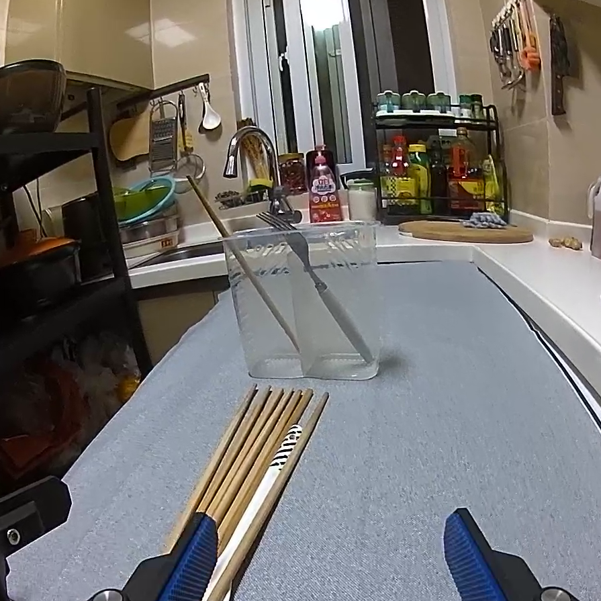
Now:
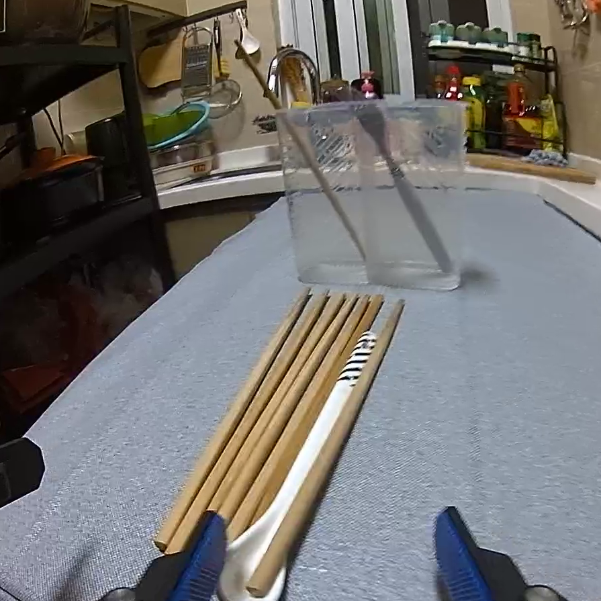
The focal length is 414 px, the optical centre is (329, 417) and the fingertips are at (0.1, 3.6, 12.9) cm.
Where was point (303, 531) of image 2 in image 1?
[242, 569]
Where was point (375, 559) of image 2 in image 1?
[287, 585]
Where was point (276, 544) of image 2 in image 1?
[225, 576]
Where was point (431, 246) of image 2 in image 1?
[353, 342]
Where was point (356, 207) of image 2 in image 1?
[290, 313]
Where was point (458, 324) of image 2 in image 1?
[370, 412]
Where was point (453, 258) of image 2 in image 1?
[373, 350]
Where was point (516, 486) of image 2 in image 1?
[388, 536]
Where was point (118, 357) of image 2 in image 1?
[111, 445]
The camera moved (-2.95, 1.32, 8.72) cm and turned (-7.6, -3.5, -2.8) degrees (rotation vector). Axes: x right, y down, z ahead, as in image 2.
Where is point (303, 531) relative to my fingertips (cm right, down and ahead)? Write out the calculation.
Match in image 1: (242, 569)
Lens distortion: too large to triangulate
Estimated depth ≈ 15.0 cm
Right of the camera = (x − centre x) × depth ÷ focal length = (303 − 329) × 15.0 ÷ 414 = -0.9 cm
Down from the camera = (y − centre y) × depth ÷ focal length = (531 − 417) × 15.0 ÷ 414 = 4.1 cm
From the fingertips = (right, down, depth) − fingertips = (-0.9, 4.1, 15.0) − (0.1, 3.6, 12.9) = (-1.0, 0.5, 2.1) cm
Would closing now pinch that exact spot? no
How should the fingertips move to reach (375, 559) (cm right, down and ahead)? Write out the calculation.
Match in image 1: (287, 585)
Lens distortion: too large to triangulate
Estimated depth ≈ 13.8 cm
Right of the camera ≈ 1.6 cm
Down from the camera ≈ 5.0 cm
From the fingertips = (right, down, depth) − fingertips = (1.6, 5.0, 13.8) − (0.1, 3.6, 12.9) = (1.5, 1.4, 0.9) cm
Would closing now pinch that exact spot? maybe
